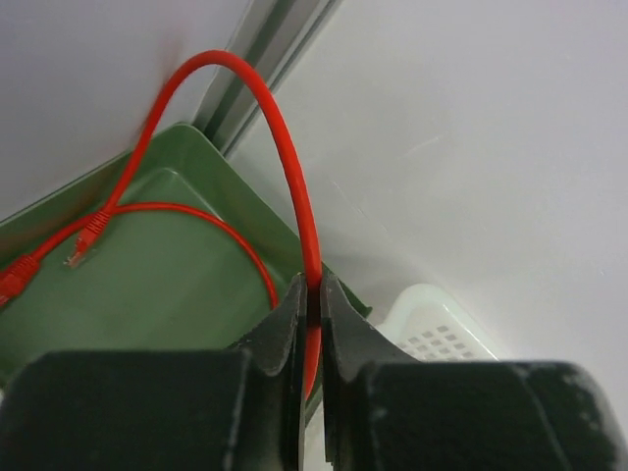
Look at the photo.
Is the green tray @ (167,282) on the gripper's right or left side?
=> Left, that's it.
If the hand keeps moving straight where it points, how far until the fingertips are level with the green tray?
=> It's 2.9 inches.
